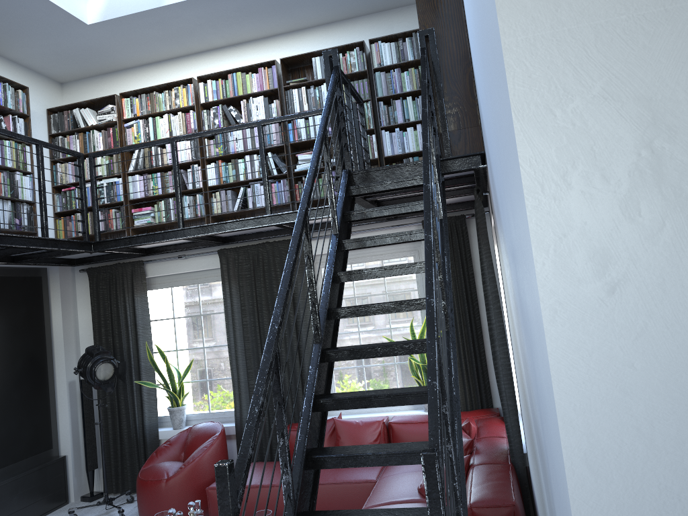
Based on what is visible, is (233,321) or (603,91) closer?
(603,91)

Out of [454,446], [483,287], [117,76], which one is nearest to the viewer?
[454,446]

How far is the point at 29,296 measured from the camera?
19.8 feet

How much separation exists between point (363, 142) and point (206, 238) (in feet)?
6.33

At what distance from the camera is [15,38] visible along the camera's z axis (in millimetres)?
5629

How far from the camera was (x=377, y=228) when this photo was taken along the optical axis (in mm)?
5717

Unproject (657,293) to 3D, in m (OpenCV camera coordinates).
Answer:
(0.52, 0.10, 0.98)

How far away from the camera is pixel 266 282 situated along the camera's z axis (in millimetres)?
5942

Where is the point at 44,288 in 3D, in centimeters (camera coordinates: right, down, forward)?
(-314, 57, 624)

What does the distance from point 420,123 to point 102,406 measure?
4.02 metres

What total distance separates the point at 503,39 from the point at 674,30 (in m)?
0.28

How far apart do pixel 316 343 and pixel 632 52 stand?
1.88 meters

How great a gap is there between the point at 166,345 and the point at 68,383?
1061mm

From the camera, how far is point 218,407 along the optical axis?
621 centimetres

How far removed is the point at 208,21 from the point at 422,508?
500 cm

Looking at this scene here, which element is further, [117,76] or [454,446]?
[117,76]

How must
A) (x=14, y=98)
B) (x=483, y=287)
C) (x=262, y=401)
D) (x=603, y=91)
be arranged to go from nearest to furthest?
(x=603, y=91) → (x=262, y=401) → (x=483, y=287) → (x=14, y=98)

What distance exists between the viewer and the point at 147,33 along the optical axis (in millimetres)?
5828

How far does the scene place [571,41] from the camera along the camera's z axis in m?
1.04

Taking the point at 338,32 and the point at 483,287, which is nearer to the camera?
the point at 483,287

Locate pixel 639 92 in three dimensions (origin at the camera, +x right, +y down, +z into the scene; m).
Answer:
(0.50, -0.24, 1.01)

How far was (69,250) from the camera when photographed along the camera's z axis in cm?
518

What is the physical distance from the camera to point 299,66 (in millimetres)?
6090
